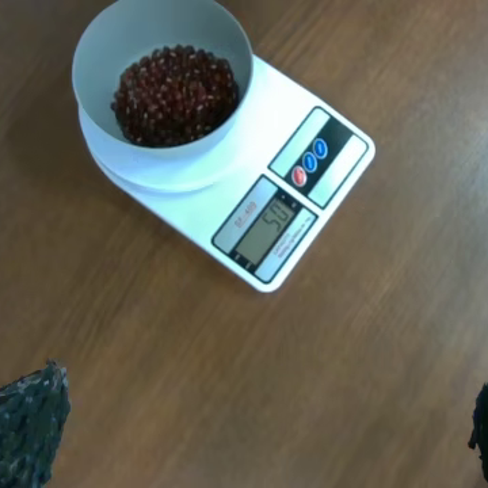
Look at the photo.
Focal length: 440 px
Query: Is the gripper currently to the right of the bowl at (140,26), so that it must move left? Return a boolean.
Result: True
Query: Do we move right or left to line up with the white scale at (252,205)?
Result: Left.
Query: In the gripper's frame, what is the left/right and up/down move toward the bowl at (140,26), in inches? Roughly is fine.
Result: Left: 4 in; up: 3 in.
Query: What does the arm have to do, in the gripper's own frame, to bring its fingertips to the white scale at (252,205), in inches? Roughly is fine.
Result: Left: 1 in; down: 2 in; forward: 10 in.
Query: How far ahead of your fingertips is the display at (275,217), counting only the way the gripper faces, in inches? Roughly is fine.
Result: 10 in.
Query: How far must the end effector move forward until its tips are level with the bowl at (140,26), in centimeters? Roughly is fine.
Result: 29 cm.
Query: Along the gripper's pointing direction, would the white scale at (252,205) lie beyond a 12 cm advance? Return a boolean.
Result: True
